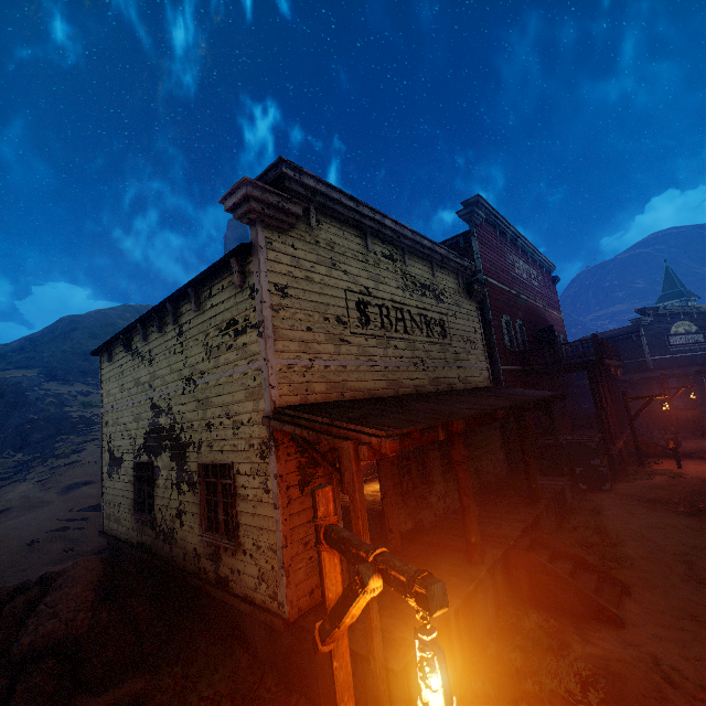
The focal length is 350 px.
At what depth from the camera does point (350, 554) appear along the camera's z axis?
2711mm

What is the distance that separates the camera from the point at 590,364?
15.1m

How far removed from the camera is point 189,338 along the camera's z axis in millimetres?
8000

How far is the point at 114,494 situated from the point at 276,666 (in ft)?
27.3

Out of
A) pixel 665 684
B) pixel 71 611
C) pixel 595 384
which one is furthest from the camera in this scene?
pixel 595 384

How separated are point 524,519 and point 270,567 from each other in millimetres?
6054

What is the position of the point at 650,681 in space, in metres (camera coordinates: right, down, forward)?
(4.02, 4.43, 4.77)

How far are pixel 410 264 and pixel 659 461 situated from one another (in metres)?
15.5

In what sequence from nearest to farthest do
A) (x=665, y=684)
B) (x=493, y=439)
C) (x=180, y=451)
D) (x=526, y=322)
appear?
(x=665, y=684) < (x=180, y=451) < (x=493, y=439) < (x=526, y=322)

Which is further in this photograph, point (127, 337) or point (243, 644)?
point (127, 337)

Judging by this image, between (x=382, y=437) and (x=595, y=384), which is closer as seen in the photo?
(x=382, y=437)

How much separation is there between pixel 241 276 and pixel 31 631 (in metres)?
6.91

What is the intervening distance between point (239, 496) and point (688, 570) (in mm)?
9145

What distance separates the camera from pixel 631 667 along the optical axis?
5.02 meters

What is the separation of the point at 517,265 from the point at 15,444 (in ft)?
119

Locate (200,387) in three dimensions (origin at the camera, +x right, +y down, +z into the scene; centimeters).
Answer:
(-328, 75, 757)

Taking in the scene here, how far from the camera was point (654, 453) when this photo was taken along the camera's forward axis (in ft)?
55.6

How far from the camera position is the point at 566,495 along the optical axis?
1116 centimetres

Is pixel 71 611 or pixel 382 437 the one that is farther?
pixel 71 611

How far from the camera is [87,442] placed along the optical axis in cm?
2411

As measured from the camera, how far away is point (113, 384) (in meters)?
11.7

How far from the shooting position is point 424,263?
1112cm

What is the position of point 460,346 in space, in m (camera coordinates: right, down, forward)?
(3.64, -0.21, 11.95)
